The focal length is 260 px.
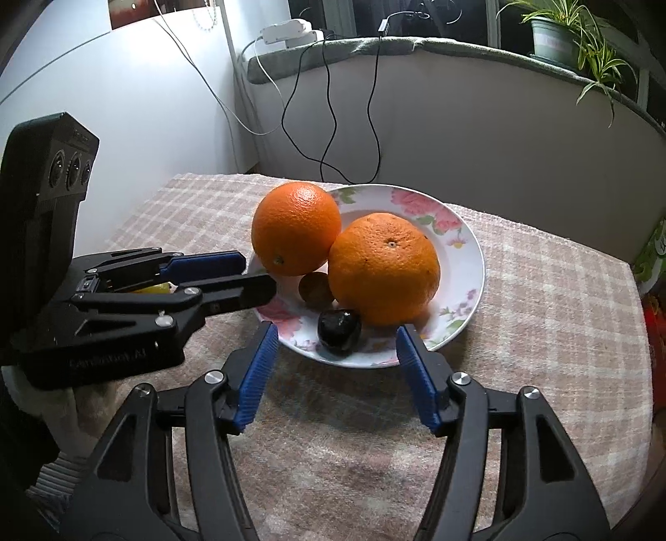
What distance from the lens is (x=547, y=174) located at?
37.8 centimetres

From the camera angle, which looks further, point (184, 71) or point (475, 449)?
point (184, 71)

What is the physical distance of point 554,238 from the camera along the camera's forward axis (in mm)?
210

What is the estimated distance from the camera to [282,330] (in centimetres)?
15.3

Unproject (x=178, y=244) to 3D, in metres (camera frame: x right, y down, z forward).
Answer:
(-0.199, -0.023, 0.284)

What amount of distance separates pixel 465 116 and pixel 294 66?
15.01 inches

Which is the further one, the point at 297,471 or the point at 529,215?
the point at 529,215

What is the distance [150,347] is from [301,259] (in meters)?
0.108

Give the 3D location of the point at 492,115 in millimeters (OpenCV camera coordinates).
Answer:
(304, -284, 366)

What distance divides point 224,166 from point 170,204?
0.295m

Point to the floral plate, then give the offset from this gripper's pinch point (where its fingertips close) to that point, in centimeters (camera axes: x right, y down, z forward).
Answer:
[465, 266], offset (9.5, -3.4, 4.2)

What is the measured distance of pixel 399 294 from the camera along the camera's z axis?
0.451 feet

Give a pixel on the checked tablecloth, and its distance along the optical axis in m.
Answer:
(541, 316), 0.159 m

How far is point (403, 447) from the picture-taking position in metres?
0.120

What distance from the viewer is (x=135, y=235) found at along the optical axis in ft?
1.067

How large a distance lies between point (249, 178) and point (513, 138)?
19.82 inches

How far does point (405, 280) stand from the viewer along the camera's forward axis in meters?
0.137

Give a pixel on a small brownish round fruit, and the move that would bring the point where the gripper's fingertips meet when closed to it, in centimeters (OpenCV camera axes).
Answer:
(314, 287), offset (-1.5, -1.9, 4.9)

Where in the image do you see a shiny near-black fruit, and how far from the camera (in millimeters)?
(339,331), 135 millimeters

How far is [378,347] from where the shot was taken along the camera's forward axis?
143 mm

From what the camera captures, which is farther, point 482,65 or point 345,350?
point 482,65
